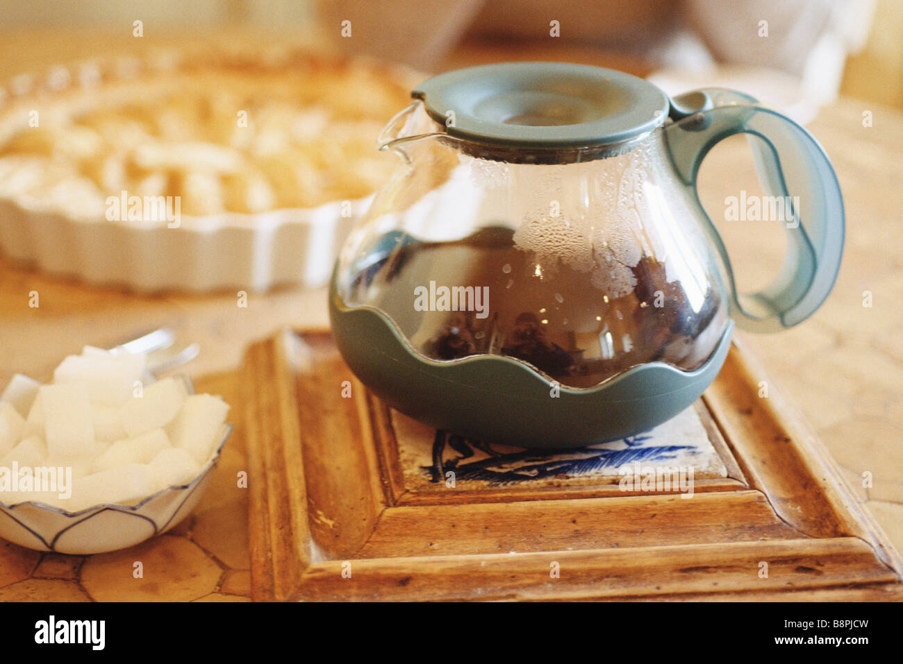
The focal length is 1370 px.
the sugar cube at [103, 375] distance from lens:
0.541 meters
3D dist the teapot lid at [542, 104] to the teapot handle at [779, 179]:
0.101 meters
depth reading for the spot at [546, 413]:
0.509 meters
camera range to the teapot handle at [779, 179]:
0.543 meters
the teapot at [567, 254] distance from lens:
0.521 meters
